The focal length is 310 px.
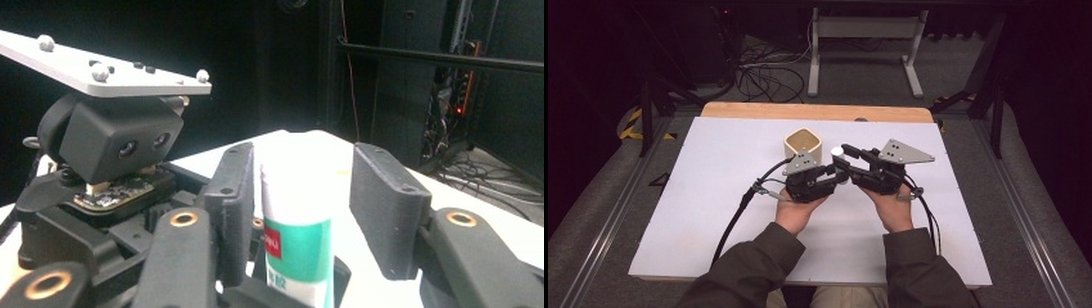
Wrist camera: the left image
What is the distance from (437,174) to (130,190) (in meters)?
1.999

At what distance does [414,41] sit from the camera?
1380 millimetres

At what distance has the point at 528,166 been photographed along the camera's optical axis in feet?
5.110

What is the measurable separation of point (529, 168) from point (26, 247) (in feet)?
6.542

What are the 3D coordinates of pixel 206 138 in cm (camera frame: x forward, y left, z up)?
(123.0, 26.0, 6.5)

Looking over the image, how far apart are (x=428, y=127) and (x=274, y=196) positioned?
1.892 metres

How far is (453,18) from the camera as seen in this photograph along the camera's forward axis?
5.783 ft

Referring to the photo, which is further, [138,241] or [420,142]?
[420,142]

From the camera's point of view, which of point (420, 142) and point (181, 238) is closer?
point (181, 238)

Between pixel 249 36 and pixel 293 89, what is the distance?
0.342 m

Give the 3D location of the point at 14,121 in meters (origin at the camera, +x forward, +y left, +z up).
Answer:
(0.863, 0.734, 0.091)

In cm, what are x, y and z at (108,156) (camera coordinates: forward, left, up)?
(11.2, 6.0, -0.1)

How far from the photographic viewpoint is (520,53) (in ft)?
5.249

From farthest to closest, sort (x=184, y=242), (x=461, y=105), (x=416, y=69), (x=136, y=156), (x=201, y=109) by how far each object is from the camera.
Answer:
1. (x=461, y=105)
2. (x=416, y=69)
3. (x=201, y=109)
4. (x=136, y=156)
5. (x=184, y=242)

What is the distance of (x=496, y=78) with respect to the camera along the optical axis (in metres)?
1.736

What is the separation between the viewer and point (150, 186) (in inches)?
5.60

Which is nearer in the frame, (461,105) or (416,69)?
(416,69)

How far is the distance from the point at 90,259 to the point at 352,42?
1494mm

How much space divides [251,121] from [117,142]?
1251 millimetres

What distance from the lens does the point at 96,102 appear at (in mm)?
112

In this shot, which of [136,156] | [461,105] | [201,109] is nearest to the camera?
[136,156]

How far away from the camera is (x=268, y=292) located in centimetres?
10.5

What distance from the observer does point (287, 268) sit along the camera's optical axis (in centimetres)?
10.3
